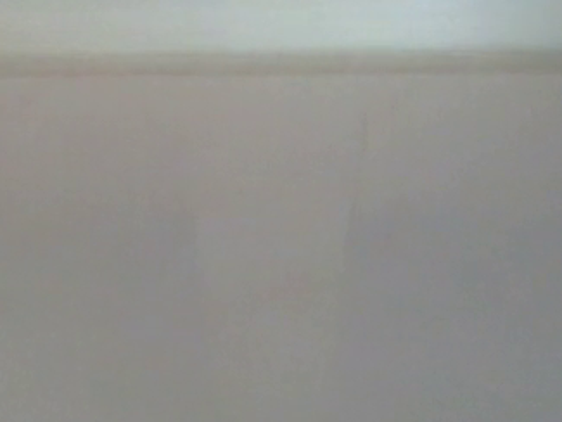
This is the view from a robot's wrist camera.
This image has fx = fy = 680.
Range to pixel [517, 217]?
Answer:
14.1 in
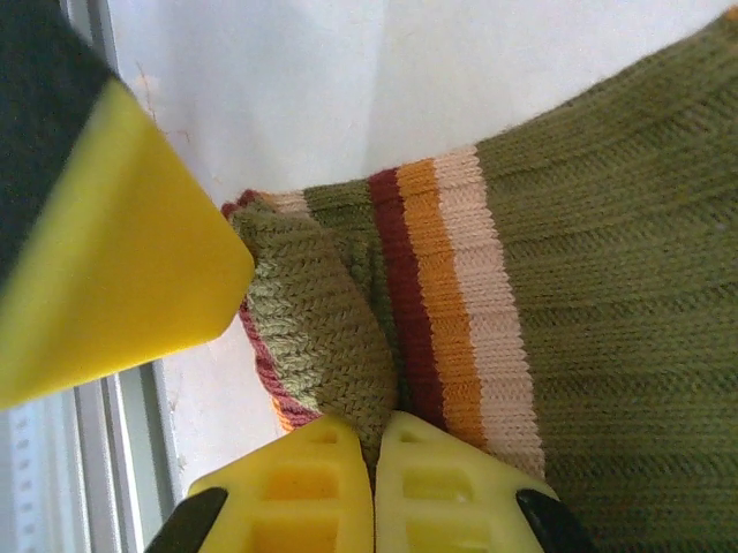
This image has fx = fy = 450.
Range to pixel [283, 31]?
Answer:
5.5 in
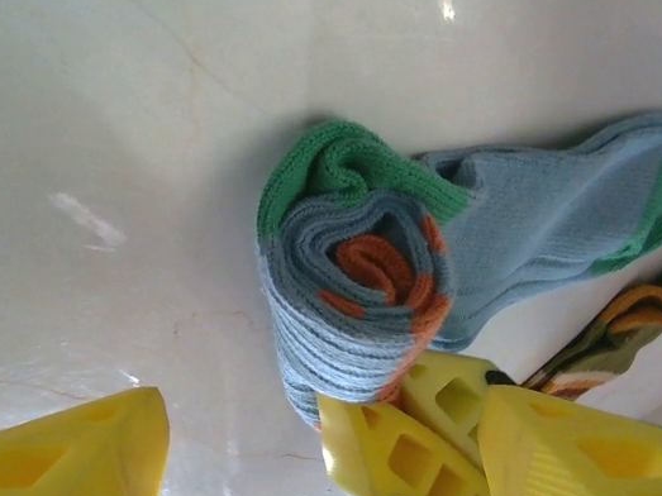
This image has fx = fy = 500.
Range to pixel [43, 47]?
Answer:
3.0 in
